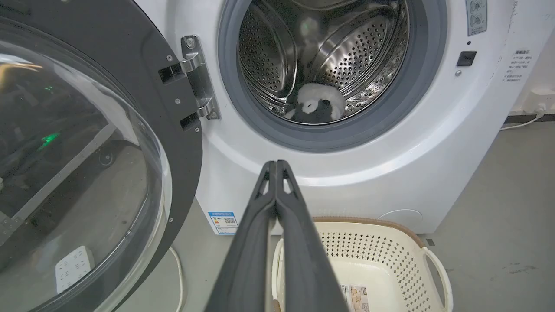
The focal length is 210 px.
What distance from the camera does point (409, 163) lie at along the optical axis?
0.403 meters

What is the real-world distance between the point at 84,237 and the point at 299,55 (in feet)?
2.190

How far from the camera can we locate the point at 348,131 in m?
0.421

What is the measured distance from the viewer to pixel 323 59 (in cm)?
67.6

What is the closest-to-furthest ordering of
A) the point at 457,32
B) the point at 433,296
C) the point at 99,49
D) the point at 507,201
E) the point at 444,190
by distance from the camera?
1. the point at 99,49
2. the point at 457,32
3. the point at 433,296
4. the point at 444,190
5. the point at 507,201

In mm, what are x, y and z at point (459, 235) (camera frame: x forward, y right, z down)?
(566, 518, 238)

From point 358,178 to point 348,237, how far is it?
0.551 ft

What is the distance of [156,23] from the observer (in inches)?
11.40

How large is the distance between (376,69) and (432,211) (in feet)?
1.407

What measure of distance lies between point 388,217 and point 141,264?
1.688 feet

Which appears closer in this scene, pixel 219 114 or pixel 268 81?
pixel 219 114

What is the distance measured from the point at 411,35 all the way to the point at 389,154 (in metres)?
0.211

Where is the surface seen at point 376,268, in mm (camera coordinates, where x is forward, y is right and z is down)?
(522, 256, 299)

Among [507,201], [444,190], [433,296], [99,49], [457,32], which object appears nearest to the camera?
[99,49]

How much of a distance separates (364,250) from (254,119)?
1.391ft

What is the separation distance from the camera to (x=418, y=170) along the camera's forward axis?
41.2 cm

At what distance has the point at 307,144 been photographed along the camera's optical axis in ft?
1.394

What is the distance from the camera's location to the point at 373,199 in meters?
0.474

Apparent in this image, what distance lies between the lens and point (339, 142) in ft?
1.357

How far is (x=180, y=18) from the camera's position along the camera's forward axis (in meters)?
0.299

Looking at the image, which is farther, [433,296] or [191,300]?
[191,300]

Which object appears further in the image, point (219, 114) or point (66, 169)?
point (219, 114)

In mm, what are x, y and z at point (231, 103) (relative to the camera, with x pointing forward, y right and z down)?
(380, -77, -84)
